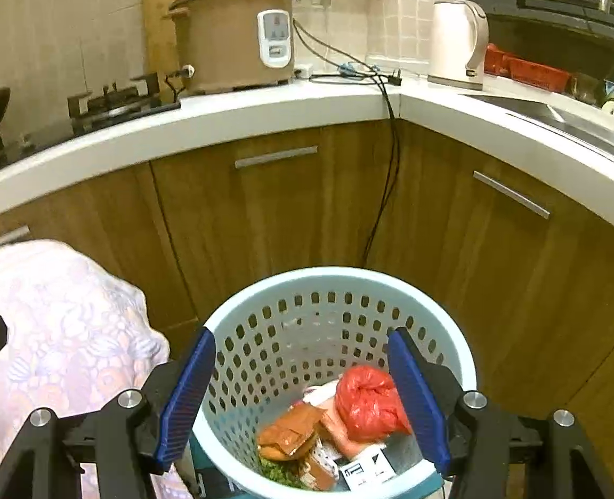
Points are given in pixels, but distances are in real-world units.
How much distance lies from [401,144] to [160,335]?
0.525m

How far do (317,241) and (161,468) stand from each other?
604 mm

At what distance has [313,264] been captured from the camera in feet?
2.254

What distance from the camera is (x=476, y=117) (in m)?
0.399

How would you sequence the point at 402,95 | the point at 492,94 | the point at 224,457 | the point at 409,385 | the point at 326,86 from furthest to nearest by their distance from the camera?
the point at 492,94, the point at 326,86, the point at 402,95, the point at 224,457, the point at 409,385

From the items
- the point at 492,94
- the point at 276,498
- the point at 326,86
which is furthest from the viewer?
the point at 492,94

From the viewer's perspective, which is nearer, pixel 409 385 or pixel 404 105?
pixel 409 385

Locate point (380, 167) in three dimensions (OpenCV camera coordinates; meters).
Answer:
(0.144, -0.162, 0.620)

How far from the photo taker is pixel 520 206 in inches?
15.39

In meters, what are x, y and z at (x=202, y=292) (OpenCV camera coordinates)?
(-0.200, 0.083, 0.603)

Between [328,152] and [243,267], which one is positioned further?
[243,267]

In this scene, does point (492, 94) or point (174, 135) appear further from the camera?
point (492, 94)

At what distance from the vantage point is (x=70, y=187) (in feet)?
1.289

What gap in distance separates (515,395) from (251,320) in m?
0.474

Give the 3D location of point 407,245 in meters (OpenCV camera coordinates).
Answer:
(0.215, -0.009, 0.681)

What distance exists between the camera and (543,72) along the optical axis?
25.74 inches

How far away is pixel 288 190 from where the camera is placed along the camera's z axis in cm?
56.8

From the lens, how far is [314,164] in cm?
56.2

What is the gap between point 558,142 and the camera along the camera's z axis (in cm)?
32.2

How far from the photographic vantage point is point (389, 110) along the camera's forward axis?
0.527 m

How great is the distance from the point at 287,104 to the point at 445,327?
38.5 centimetres

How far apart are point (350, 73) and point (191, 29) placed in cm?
42.7

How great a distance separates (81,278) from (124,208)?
7.08 inches
